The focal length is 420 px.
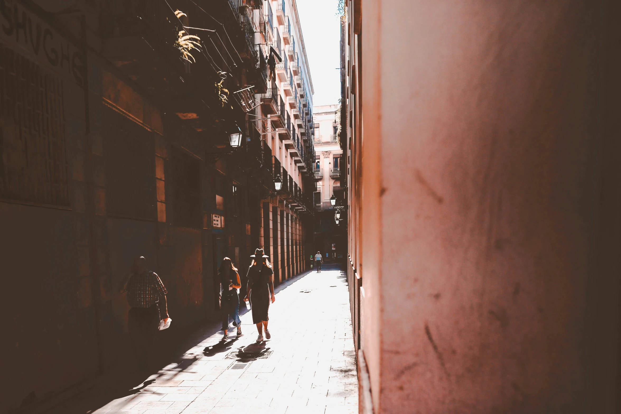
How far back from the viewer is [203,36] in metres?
12.3

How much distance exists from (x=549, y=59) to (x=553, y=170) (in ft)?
1.34

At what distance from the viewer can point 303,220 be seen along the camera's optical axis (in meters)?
43.1

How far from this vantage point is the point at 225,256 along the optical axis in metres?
14.1

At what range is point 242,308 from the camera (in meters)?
13.2

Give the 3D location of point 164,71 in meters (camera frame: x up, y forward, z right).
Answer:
(2.65, 8.23, -2.85)

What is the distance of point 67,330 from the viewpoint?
5844 millimetres

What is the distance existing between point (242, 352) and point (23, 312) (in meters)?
3.61

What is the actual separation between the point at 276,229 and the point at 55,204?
1761 centimetres

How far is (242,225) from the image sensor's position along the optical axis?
55.4 feet

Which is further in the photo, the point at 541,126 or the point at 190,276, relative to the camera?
the point at 190,276

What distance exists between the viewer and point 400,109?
169 centimetres

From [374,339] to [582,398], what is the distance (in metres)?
0.82

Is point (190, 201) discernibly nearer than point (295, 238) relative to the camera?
Yes

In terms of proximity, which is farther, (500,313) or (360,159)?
(360,159)

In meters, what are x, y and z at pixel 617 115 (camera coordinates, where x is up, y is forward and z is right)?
(0.32, 1.46, 1.07)

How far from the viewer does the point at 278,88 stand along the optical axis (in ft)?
87.0

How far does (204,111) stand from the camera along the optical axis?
10312mm

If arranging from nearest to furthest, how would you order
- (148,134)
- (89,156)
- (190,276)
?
(89,156) < (148,134) < (190,276)

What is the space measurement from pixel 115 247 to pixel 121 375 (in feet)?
6.87

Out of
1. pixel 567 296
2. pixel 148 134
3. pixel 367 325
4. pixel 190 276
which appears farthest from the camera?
pixel 190 276

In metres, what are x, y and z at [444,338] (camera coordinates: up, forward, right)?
(-0.51, 1.64, 0.52)

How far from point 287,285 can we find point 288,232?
7469mm
